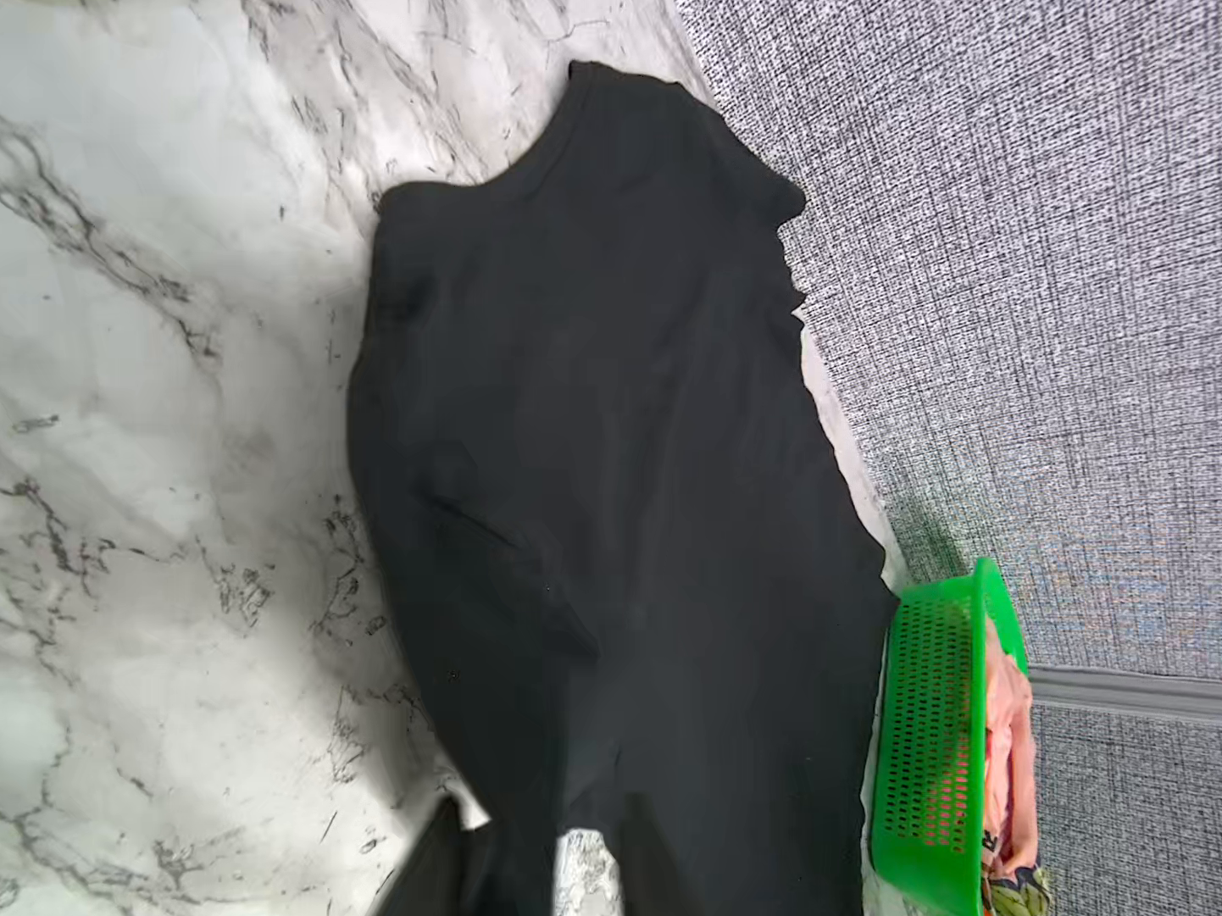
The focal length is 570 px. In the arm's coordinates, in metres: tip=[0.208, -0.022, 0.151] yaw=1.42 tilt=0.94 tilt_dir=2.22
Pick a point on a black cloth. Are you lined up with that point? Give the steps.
Black cloth: pixel (630, 559)
Spot straight below the gripper: (246, 696)
Error right in the picture ~ 0.188 m
Error up in the picture ~ 0.049 m
Picture right, in the arm's axes = (cos(yaw), sin(yaw)) = (cos(1.42), sin(1.42)) = (0.150, 0.989)
Picture up, in the arm's axes = (-sin(yaw), cos(yaw)) = (-0.989, 0.150)
Move = error right * picture right + error up * picture up = 0.188 * (0.150, 0.989) + 0.049 * (-0.989, 0.150) = (-0.020, 0.193) m
New position = tip + move = (0.208, -0.022) + (-0.020, 0.193) = (0.188, 0.171) m
Distance to move = sqrt((-0.020)**2 + 0.193**2) = 0.194 m
Lined up (within 0.02 m)? 0.194 >= 0.02, so no
